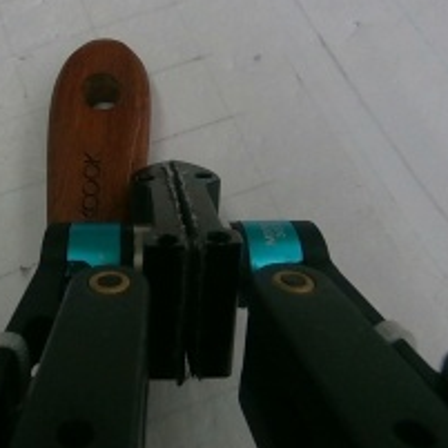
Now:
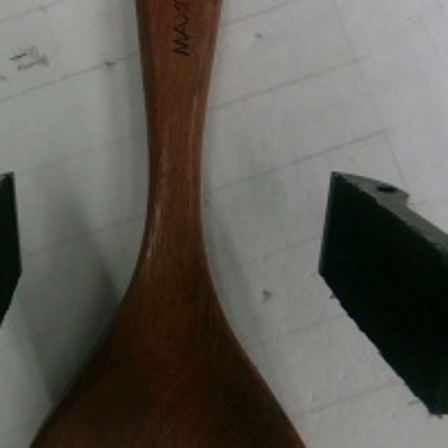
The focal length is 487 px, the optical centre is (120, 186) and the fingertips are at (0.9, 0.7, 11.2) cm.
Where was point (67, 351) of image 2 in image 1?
out of view
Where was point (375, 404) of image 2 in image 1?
out of view
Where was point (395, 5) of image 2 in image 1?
[341, 198]
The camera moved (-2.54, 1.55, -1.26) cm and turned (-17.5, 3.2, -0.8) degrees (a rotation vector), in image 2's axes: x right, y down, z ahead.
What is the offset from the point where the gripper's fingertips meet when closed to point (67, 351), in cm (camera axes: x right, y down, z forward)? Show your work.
Same point in image 1: out of view, so can't triangulate
Depth by eye ≈ 11.8 cm
Right of the camera = (x − centre x) × depth ÷ focal length = (67 − 120) × 11.8 ÷ 487 = -1.3 cm
Down from the camera = (y − centre y) × depth ÷ focal length = (351 − 186) × 11.8 ÷ 487 = 4.0 cm
From the fingertips = (right, down, depth) − fingertips = (-1.3, 4.0, 11.8) − (0.9, 0.7, 11.2) = (-2.2, 3.3, 0.6) cm
Would closing now pinch that exact spot? no
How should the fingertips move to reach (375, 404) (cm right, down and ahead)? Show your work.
Same point in image 1: out of view, so can't triangulate
Depth by eye ≈ 11.8 cm
Right of the camera ≈ 6.3 cm
Down from the camera ≈ 5.4 cm
From the fingertips = (right, down, depth) − fingertips = (6.3, 5.4, 11.8) − (0.9, 0.7, 11.2) = (5.4, 4.7, 0.6) cm
Would closing now pinch that exact spot? no
